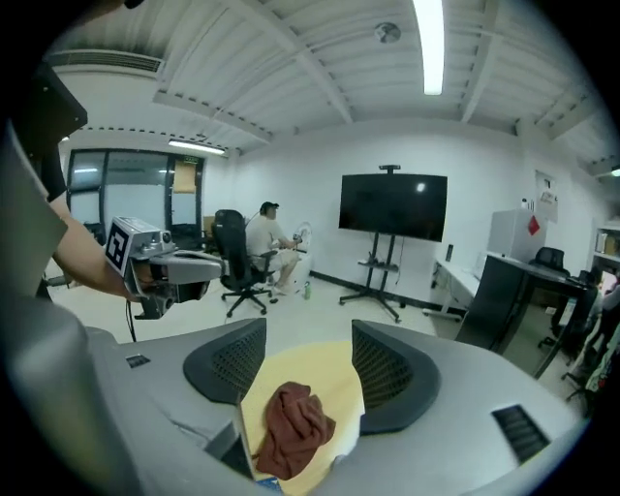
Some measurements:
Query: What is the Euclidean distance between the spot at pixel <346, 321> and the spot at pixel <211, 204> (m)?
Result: Approx. 6.422 metres.
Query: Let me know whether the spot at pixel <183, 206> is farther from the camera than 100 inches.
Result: Yep.
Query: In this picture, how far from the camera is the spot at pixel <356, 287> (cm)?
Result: Approx. 318.9 centimetres.
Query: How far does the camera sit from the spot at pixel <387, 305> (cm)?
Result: Approx. 230.8 centimetres.
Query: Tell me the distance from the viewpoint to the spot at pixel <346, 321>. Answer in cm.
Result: Approx. 215.6 centimetres.
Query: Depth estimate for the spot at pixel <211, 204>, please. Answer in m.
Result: Approx. 5.393 metres.
